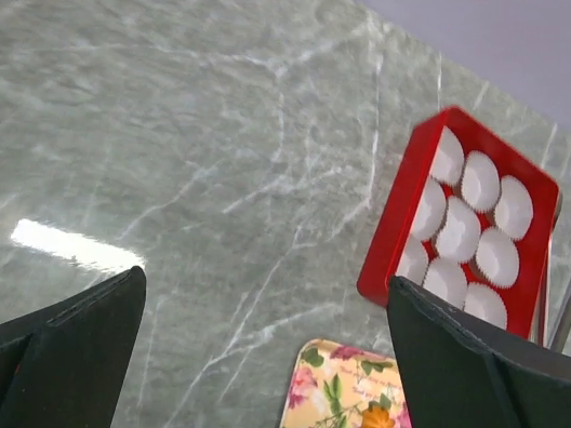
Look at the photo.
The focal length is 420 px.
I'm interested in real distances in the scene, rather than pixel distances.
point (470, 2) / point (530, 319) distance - 39.1cm.
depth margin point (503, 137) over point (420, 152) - 12.0cm.
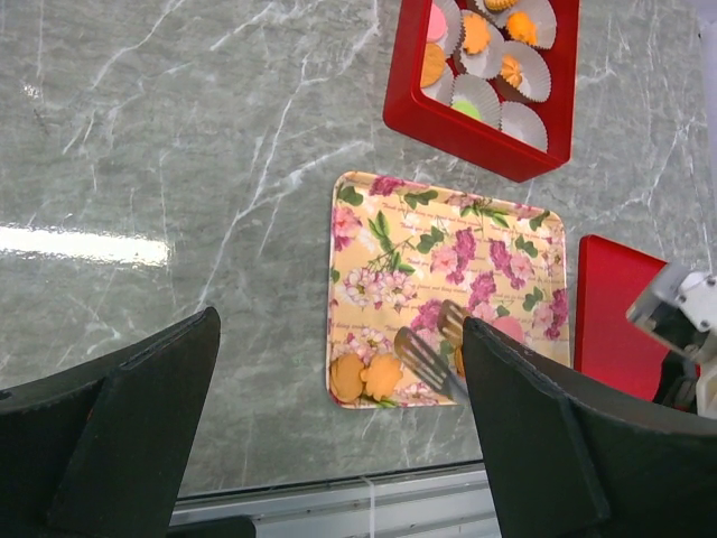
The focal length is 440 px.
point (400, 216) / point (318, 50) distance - 17.9cm.
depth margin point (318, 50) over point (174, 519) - 10.3cm.
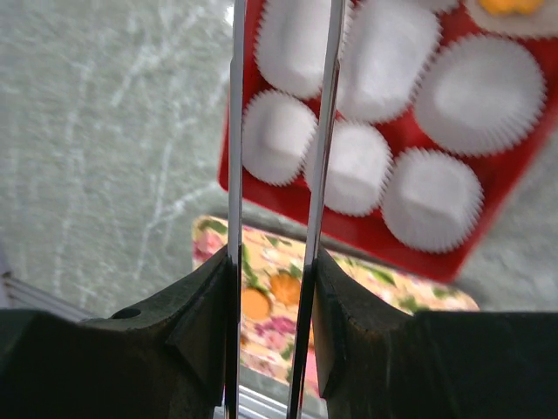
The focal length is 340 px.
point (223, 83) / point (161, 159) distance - 12.0cm.
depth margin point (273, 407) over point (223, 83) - 17.7cm.
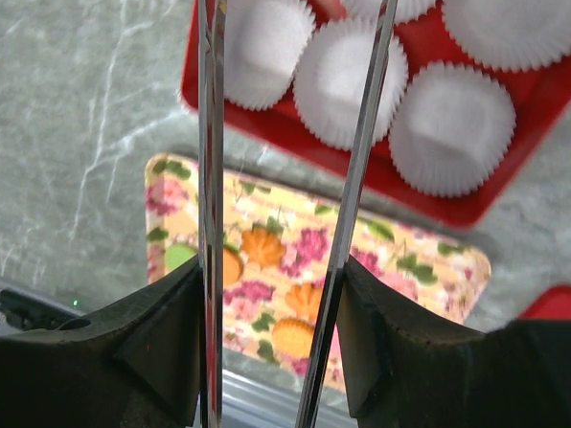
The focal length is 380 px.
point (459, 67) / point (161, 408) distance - 22.3cm.
